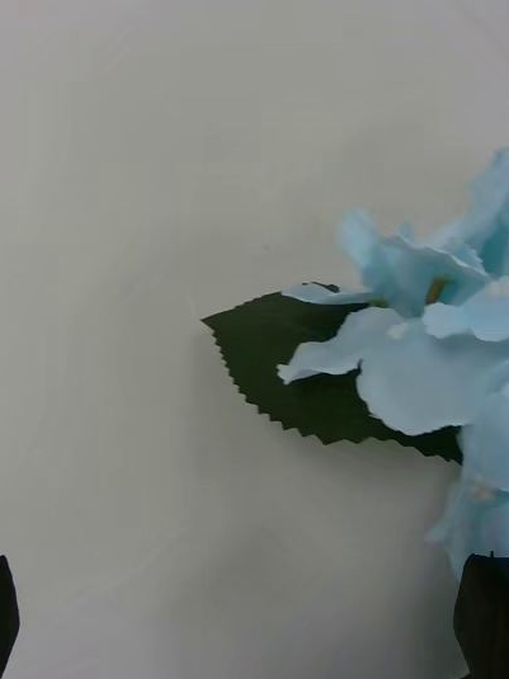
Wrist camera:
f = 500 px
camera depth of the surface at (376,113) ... 22cm
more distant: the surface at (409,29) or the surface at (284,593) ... The surface at (409,29)
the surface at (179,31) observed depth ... 23cm
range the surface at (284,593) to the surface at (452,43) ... 25cm
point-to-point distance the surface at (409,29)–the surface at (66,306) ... 20cm
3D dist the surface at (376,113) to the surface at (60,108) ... 14cm
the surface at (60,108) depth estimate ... 22cm
